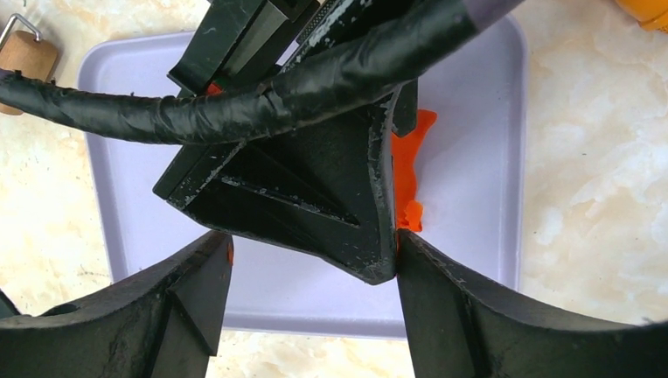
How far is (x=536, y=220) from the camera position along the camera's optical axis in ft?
0.828

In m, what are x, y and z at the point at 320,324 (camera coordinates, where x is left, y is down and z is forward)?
(0.011, 0.103, 0.289)

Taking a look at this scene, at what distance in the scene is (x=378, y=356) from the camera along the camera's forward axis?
293mm

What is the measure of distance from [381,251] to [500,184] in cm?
15.5

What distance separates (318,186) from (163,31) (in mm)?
227

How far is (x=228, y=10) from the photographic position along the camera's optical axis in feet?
0.311

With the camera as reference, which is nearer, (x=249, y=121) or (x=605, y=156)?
(x=249, y=121)

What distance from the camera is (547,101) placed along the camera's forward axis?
0.236m

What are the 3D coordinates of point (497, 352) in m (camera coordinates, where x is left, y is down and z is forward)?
(-0.027, 0.027, 0.064)

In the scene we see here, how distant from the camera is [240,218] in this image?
115 mm

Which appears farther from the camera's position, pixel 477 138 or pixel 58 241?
pixel 58 241

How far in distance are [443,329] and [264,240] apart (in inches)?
2.39

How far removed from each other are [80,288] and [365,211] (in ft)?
1.087

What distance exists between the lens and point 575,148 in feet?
0.784

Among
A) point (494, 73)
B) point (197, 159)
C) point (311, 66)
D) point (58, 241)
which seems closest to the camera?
point (311, 66)

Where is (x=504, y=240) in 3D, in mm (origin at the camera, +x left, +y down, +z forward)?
(-114, 34, 256)

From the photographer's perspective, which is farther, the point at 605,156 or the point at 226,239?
the point at 605,156

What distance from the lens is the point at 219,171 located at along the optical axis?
0.099m

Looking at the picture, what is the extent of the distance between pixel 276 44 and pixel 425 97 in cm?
16.1

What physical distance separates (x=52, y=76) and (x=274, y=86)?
319 mm

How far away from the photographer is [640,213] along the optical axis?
0.241 meters

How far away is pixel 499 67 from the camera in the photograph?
0.767 feet

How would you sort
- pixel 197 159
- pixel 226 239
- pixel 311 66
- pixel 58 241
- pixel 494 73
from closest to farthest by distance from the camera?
pixel 311 66 → pixel 197 159 → pixel 226 239 → pixel 494 73 → pixel 58 241
